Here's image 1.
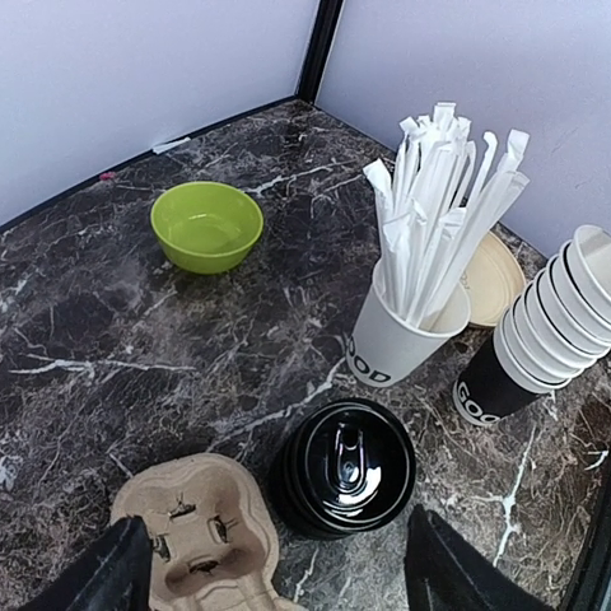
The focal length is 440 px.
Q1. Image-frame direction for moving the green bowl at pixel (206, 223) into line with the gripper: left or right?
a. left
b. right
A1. b

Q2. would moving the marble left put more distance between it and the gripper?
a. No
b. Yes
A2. b

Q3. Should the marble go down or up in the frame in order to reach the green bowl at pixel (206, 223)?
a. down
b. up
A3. b

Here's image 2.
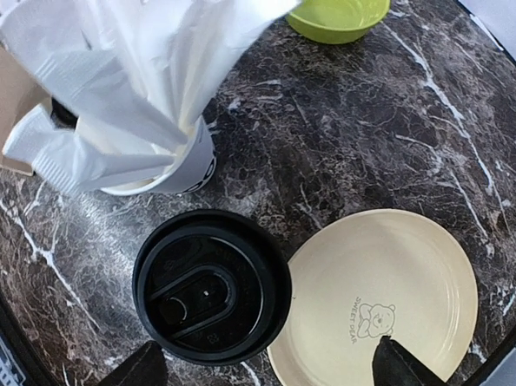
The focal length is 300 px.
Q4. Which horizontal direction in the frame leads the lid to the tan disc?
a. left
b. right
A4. b

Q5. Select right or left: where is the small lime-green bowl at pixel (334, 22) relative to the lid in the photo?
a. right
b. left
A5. a

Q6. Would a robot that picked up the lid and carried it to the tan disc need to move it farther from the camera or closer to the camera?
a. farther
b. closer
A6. a

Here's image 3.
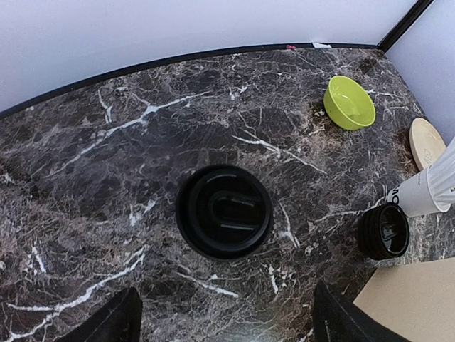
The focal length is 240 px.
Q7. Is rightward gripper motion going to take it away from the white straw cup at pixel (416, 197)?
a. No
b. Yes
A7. a

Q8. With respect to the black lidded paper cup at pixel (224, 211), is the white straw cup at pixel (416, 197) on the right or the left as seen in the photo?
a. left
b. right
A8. b

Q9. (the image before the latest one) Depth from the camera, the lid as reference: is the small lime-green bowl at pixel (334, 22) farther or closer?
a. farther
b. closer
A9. a

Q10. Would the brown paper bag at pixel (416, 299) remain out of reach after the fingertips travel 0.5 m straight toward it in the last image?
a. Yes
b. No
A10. b

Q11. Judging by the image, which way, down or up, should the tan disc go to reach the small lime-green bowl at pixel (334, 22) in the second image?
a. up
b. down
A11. a

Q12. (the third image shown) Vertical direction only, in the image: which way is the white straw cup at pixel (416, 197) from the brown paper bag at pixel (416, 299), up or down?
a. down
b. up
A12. b

